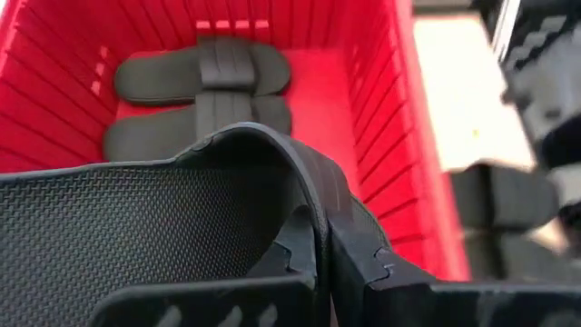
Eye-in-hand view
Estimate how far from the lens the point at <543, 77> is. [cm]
Its depth is about 148.2 centimeters.
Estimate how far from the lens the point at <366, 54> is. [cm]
Its depth is about 41.1 centimeters.
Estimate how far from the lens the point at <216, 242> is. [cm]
Its depth is about 15.5 centimeters.
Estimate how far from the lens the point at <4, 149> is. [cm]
Its depth is about 28.8 centimeters.
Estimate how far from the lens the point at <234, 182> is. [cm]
Its depth is about 16.2 centimeters.
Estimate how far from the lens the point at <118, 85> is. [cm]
Its depth is about 46.7 centimeters.
